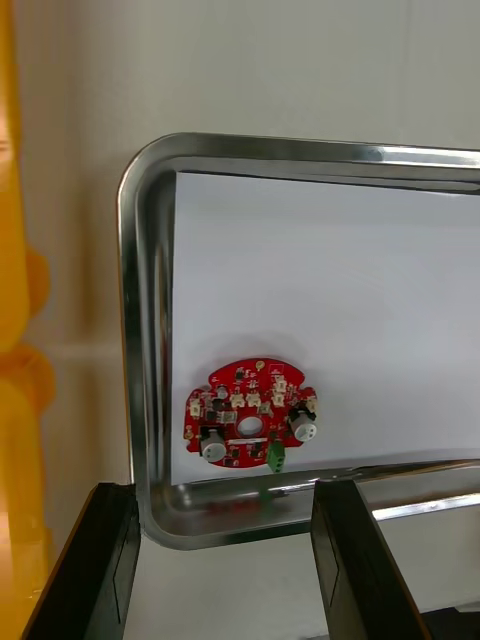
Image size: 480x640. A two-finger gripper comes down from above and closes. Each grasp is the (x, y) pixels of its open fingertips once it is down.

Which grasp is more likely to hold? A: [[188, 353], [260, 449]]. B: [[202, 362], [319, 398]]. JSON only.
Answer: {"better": "B", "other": "slips"}

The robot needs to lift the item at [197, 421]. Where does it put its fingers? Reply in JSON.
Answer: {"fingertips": [[200, 367], [320, 395]]}

